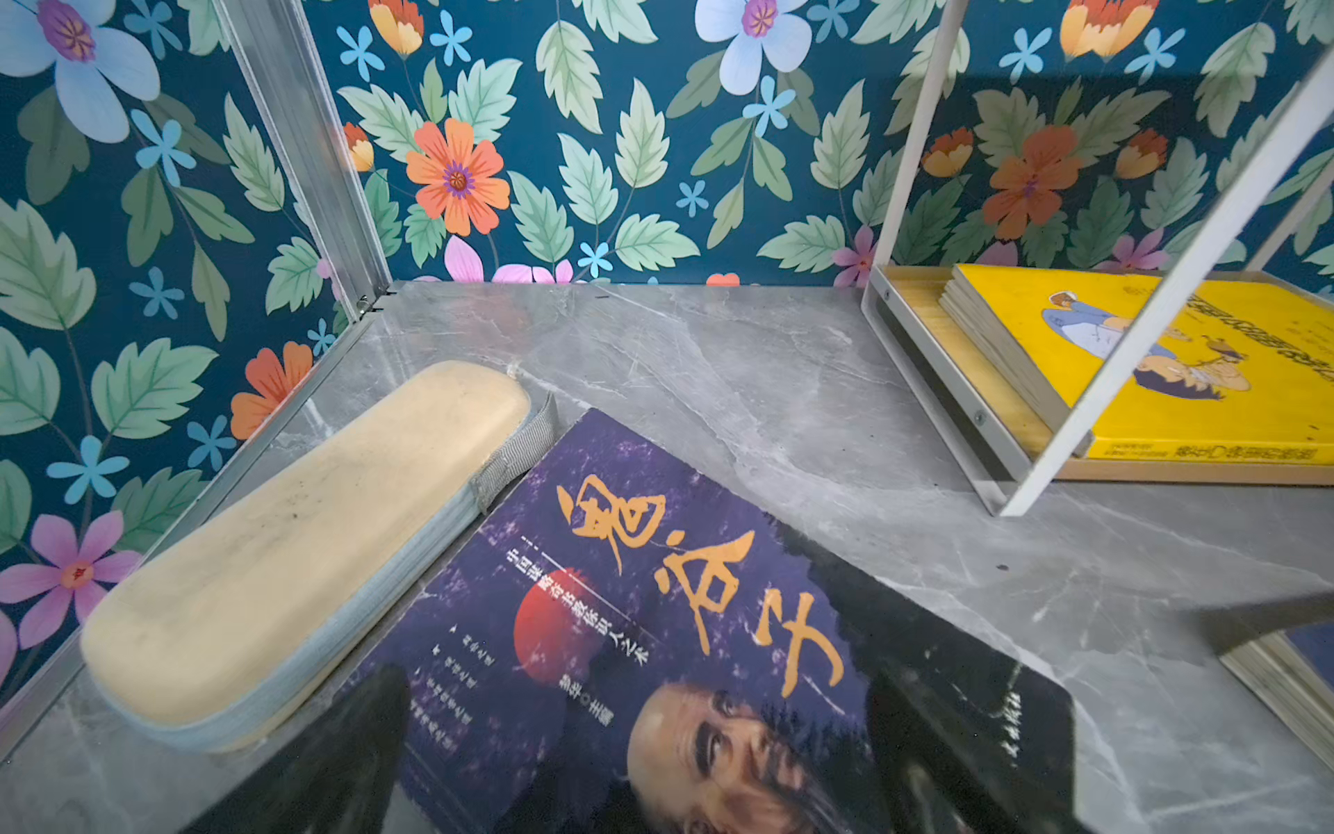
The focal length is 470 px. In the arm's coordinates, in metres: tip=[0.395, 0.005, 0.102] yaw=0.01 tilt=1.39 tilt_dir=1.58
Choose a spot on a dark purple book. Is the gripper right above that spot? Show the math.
Dark purple book: at (641, 650)
Going straight down, the gripper lands at: (636, 813)
Gap right in the picture ≈ 0.001 m
Gap up in the picture ≈ 0.044 m
Picture right, in the arm's axes = (cos(yaw), sin(yaw)) = (cos(0.01), sin(0.01)) = (1.000, 0.010)
Picture up, in the arm's axes = (-sin(yaw), cos(yaw)) = (-0.010, 1.000)
Move = gap right · picture right + gap up · picture up = 0.001 · (1.000, 0.010) + 0.044 · (-0.010, 1.000) = (0.001, 0.044) m
New position = tip + move = (0.395, 0.005) + (0.001, 0.044) = (0.396, 0.049) m
Length of the move = √(0.001² + 0.044²) = 0.044 m
Lined up (within 0.02 m)? 0.044 ≥ 0.02, so no
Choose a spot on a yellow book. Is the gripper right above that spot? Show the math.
Yellow book: at (1192, 412)
Going straight down, the gripper lands at: (636, 813)
Gap right in the picture ≈ 0.258 m
Gap up in the picture ≈ 0.125 m
Picture right, in the arm's axes = (cos(yaw), sin(yaw)) = (cos(0.01), sin(0.01)) = (1.000, 0.010)
Picture up, in the arm's axes = (-sin(yaw), cos(yaw)) = (-0.010, 1.000)
Move = gap right · picture right + gap up · picture up = 0.258 · (1.000, 0.010) + 0.125 · (-0.010, 1.000) = (0.257, 0.128) m
New position = tip + move = (0.395, 0.005) + (0.257, 0.128) = (0.652, 0.133) m
Length of the move = √(0.257² + 0.128²) = 0.287 m
Lined up (within 0.02 m)? 0.287 ≥ 0.02, so no
